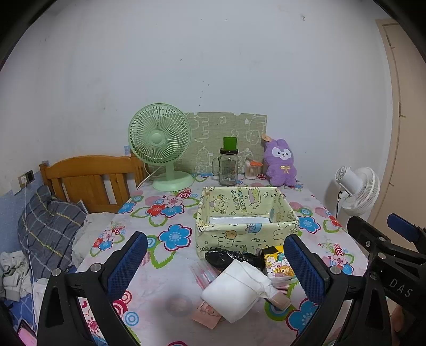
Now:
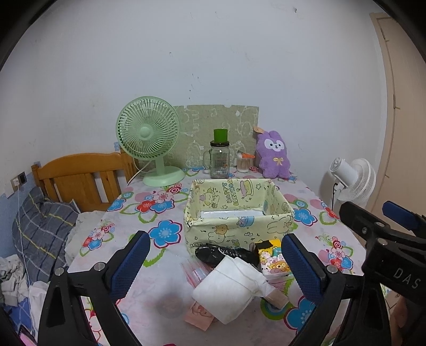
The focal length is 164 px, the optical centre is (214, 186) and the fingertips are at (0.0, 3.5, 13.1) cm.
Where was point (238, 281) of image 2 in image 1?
[245, 283]
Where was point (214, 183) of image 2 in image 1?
[223, 190]
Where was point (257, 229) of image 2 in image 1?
[264, 236]
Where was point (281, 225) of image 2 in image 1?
[287, 232]
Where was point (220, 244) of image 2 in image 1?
[229, 249]
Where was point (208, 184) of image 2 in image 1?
[218, 191]
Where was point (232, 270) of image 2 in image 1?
[239, 273]
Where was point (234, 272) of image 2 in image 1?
[242, 274]
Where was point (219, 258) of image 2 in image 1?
[228, 262]
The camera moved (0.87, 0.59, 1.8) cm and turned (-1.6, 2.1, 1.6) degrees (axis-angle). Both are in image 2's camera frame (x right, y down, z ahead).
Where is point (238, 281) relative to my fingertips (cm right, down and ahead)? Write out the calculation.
Match in image 1: (245, 283)
Lens distortion: too large to triangulate
Estimated depth ≈ 19.4 cm
Right of the camera ≈ 3.3 cm
Down from the camera ≈ 12.8 cm
Offset = (right, down, depth) - fingertips = (3.3, 12.8, 19.4) - (0.0, 3.5, 13.1) = (3.3, 9.3, 6.3) cm
Between the fingers? no
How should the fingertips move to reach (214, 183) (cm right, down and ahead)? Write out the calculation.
Match in image 1: (223, 190)
Lens distortion: small
Corrected for the turn = (223, 190) rotated by (1.6, -2.1, -1.6) degrees = (217, 185)
Shift in x = 217 - 214 = 3 px, too small to triangulate
Estimated depth ≈ 39.1 cm
Right of the camera ≈ -0.1 cm
Down from the camera ≈ -0.6 cm
Offset = (right, down, depth) - fingertips = (-0.1, -0.6, 39.1) - (0.0, 3.5, 13.1) = (-0.1, -4.1, 26.0) cm
Between the fingers? no
